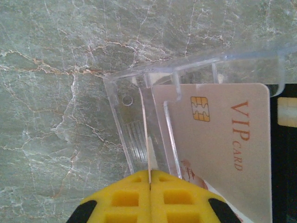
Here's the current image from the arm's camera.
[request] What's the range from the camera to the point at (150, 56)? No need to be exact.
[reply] Somewhere near 12 cm.
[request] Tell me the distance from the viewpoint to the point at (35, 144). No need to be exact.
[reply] It's 12 cm away.
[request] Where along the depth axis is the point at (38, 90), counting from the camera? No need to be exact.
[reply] Somewhere near 11 cm.
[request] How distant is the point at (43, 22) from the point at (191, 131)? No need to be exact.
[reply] My estimate is 10 cm.
